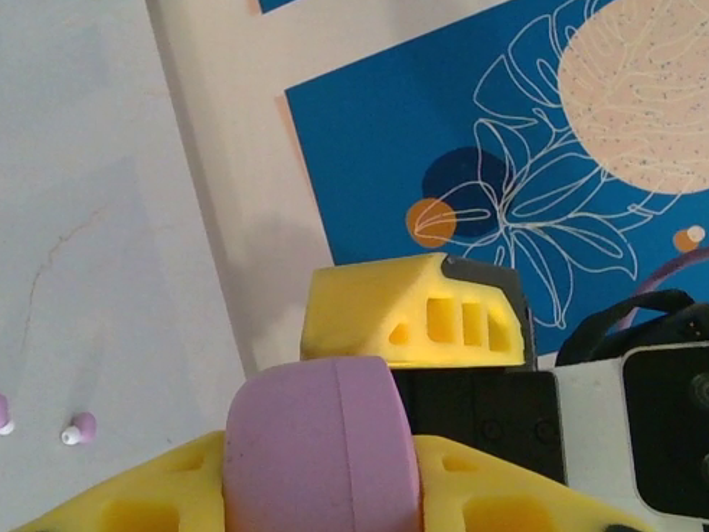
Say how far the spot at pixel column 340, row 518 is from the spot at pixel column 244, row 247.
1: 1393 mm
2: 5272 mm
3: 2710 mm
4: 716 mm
4
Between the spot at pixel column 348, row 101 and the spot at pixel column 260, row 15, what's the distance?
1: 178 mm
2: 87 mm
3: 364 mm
1
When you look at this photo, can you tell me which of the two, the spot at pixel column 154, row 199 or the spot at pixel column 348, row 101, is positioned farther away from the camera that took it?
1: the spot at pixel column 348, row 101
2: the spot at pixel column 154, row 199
1
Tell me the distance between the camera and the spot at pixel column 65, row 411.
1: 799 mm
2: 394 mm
2
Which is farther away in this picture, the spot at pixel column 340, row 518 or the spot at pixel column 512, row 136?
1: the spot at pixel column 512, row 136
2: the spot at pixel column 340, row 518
1
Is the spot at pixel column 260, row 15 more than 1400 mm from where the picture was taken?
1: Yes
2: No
2
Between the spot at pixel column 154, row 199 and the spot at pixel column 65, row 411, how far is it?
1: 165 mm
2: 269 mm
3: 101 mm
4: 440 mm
2
